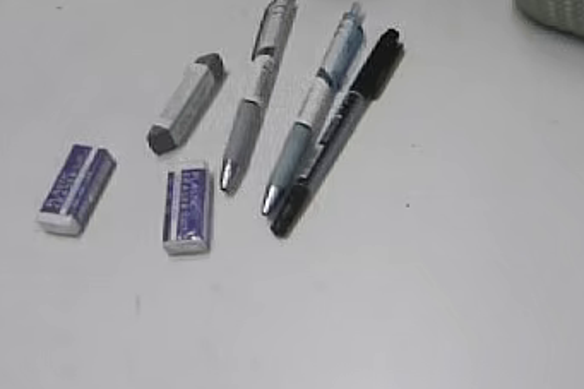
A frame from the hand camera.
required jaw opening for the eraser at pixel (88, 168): 0.023 m
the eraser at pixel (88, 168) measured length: 0.048 m
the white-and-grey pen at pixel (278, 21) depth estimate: 0.477 m
